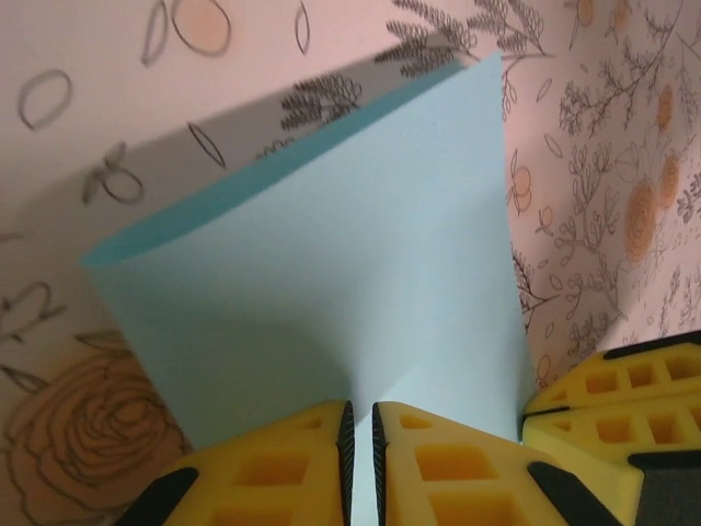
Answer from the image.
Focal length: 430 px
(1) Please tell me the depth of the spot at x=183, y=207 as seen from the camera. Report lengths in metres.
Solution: About 0.068 m.
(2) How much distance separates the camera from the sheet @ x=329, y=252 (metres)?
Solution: About 0.087 m.
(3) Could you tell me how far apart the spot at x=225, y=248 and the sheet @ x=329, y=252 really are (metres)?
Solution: About 0.022 m.
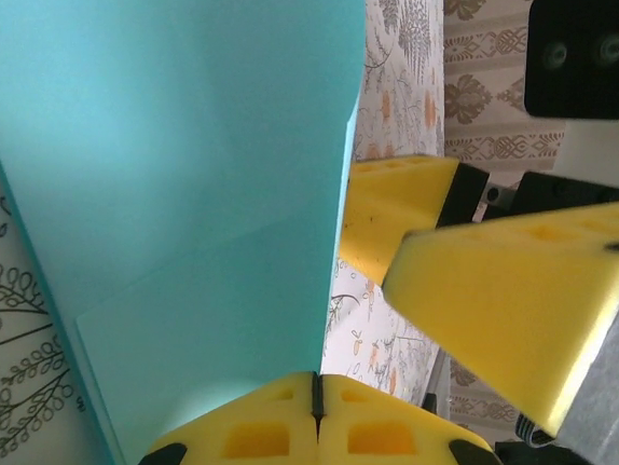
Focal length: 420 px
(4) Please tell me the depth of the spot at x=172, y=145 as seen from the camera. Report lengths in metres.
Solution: About 0.093 m.
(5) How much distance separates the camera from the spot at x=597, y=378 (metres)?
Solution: About 0.072 m.
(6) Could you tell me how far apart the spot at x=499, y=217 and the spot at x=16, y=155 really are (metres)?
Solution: About 0.150 m.
